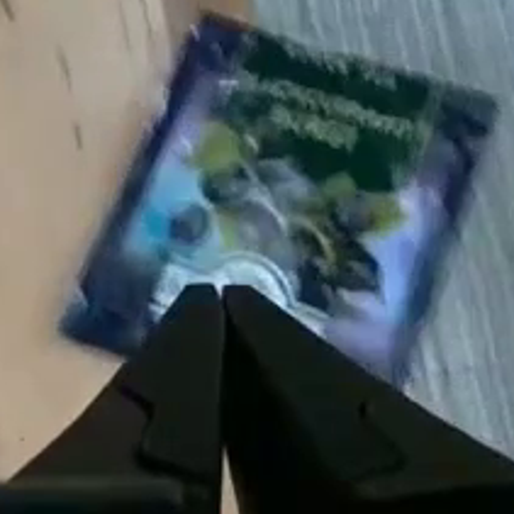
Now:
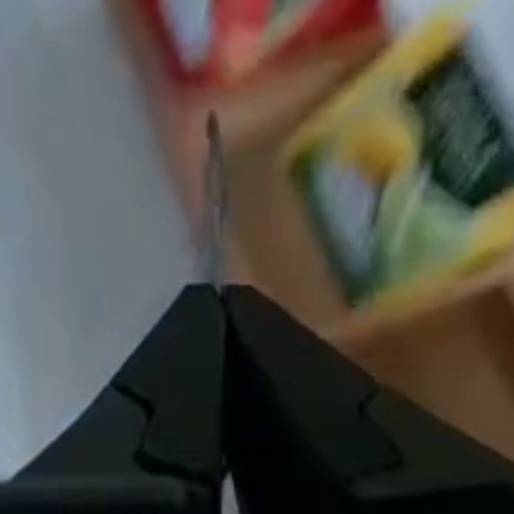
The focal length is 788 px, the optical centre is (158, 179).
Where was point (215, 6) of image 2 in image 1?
out of view
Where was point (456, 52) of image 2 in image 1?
out of view
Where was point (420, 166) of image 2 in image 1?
out of view
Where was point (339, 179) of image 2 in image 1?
out of view
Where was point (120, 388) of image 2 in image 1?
on the gripper
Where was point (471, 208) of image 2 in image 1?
out of view
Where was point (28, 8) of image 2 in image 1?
out of view
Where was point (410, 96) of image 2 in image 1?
out of view
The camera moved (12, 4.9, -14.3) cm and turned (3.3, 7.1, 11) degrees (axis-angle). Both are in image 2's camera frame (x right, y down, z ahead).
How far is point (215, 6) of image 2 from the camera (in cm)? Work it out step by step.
Match in image 1: out of view, so can't triangulate
Depth by eye ≈ 24.3 cm
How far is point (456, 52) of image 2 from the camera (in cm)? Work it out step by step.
Match in image 1: out of view, so can't triangulate
Depth by eye ≈ 21.3 cm
